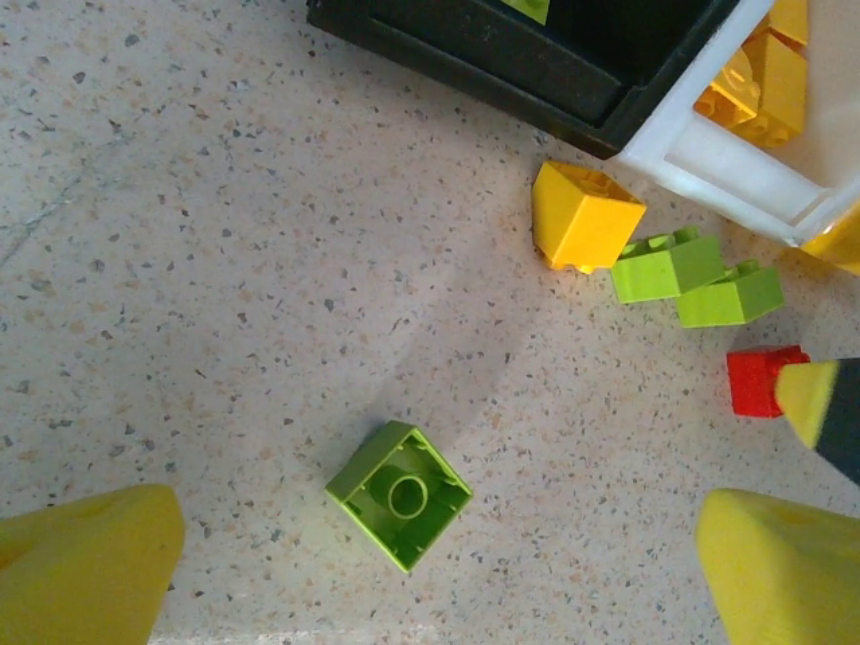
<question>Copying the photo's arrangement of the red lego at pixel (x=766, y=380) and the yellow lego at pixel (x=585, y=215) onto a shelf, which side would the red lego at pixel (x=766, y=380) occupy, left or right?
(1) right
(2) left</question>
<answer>(1)</answer>
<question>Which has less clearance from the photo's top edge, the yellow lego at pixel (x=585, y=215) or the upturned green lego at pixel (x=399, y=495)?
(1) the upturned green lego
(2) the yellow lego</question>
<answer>(2)</answer>
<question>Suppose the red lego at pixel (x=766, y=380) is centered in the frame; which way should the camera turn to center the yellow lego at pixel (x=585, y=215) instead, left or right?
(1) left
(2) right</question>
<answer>(1)</answer>
